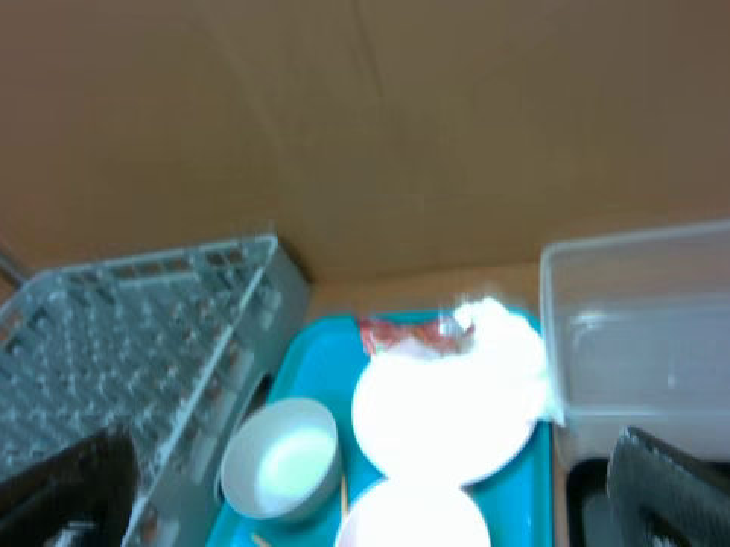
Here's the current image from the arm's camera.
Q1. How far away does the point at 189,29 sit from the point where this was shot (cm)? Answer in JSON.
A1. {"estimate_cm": 50.7}

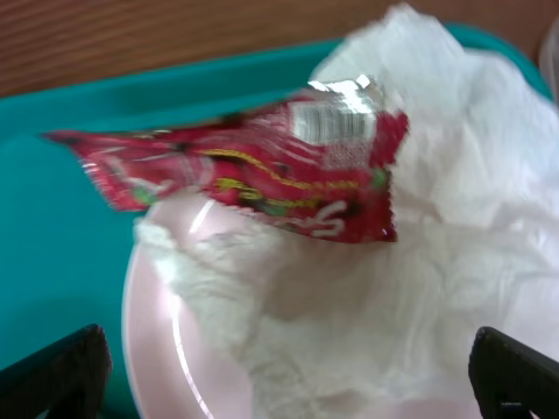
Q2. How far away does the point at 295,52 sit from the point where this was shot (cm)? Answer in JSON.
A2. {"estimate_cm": 17.7}

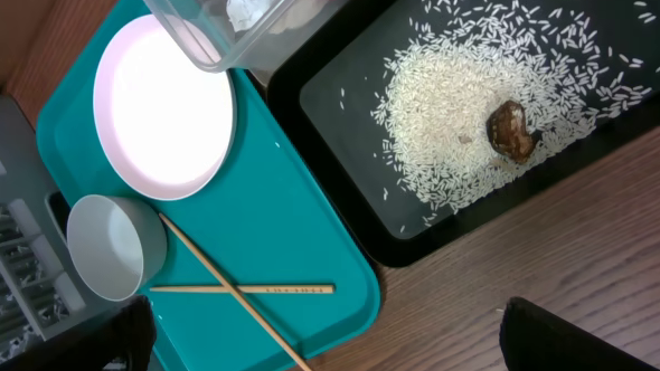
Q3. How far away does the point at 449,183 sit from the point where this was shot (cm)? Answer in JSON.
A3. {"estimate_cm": 29.3}

